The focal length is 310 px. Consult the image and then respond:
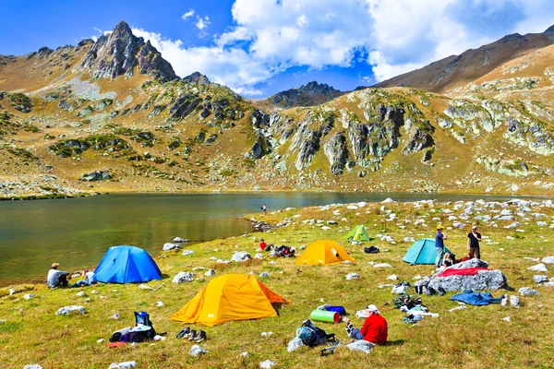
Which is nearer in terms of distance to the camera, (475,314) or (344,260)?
(475,314)

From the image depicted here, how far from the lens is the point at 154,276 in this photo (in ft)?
72.0

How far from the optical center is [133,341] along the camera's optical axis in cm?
1210

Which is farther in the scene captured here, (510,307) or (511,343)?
(510,307)

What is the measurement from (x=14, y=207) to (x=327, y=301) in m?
93.7

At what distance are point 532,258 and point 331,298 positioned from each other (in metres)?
14.3

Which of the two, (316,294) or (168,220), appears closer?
(316,294)

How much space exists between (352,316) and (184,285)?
11.3 metres

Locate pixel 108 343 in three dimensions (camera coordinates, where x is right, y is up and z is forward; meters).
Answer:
(-6.52, -6.17, 11.91)

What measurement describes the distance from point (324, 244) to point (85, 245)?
29.3 meters

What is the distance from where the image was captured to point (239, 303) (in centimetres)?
1469

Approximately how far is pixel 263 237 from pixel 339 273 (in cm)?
1905

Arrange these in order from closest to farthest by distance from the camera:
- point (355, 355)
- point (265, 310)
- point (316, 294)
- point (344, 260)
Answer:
point (355, 355)
point (265, 310)
point (316, 294)
point (344, 260)

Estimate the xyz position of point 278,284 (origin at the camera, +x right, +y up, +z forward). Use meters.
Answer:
(0.09, -6.36, 19.53)

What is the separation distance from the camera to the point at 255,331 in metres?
12.9

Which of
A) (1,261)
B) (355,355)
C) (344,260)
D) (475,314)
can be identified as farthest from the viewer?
(1,261)

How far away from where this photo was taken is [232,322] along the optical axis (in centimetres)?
1389

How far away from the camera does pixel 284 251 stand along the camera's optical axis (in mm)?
27719

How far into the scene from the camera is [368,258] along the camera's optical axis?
25250 mm

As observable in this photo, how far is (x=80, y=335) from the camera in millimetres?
12945

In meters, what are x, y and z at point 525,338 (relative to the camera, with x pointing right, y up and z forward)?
(8.10, -5.01, 10.02)

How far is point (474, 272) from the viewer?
50.6 ft

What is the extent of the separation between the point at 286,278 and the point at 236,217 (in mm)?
42897
